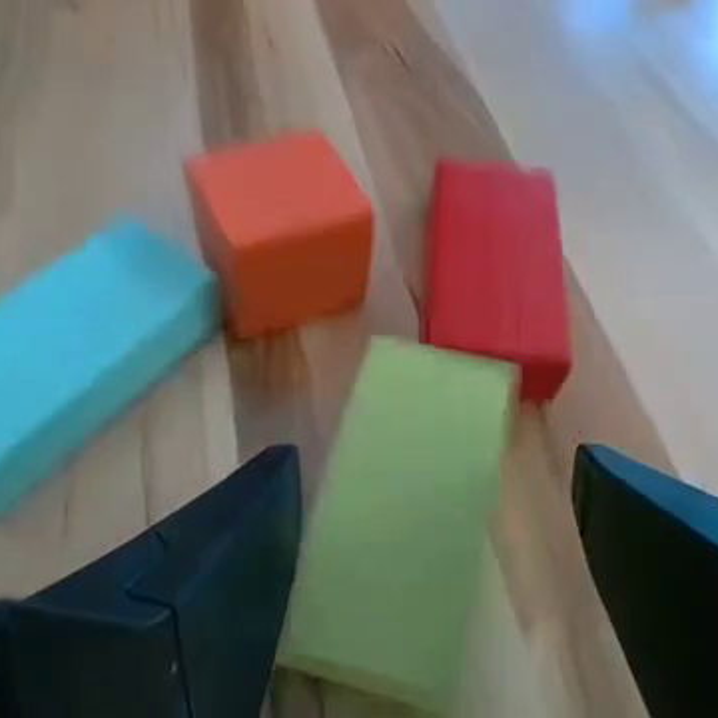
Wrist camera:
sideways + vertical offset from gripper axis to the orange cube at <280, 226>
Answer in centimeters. 3.0 to the left / 3.6 up
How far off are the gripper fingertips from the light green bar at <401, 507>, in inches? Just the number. 0.4
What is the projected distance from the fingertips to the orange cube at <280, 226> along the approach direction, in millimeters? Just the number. 30
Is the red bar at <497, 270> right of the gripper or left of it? right
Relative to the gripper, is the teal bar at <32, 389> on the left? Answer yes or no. yes
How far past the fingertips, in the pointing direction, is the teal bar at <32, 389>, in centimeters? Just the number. 1.0
